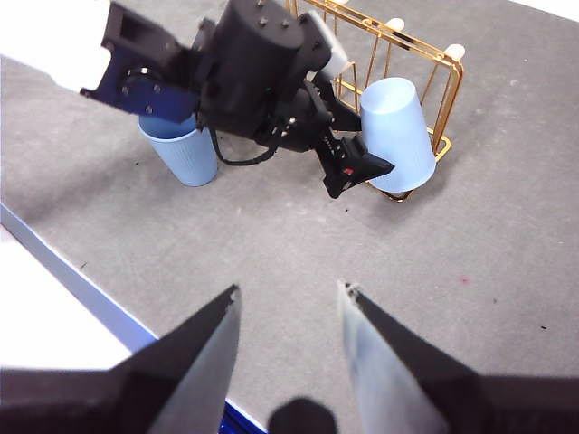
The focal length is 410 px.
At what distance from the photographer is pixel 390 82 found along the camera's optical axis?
0.413 meters

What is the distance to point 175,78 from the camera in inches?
11.80

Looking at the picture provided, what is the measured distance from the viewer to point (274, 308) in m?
0.459

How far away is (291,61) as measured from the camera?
0.947ft

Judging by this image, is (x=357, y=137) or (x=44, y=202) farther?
(x=44, y=202)

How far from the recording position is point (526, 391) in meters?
0.057

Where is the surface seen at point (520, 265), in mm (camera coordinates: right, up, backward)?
(255, -57, -467)

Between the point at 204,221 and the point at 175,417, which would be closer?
the point at 175,417

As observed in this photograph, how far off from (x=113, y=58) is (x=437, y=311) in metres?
0.388

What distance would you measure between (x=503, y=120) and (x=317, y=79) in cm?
34.8

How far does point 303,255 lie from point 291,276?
0.030m

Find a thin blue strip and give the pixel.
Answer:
(82, 285)

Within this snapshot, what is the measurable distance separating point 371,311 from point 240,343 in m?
0.360

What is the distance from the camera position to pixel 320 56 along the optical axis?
1.025 feet

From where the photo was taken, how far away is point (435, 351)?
0.090m

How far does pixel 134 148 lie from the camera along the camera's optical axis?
1.918 ft

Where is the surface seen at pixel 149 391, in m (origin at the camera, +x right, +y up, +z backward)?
(-0.022, -0.027, -0.063)

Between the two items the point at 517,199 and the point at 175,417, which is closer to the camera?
the point at 175,417
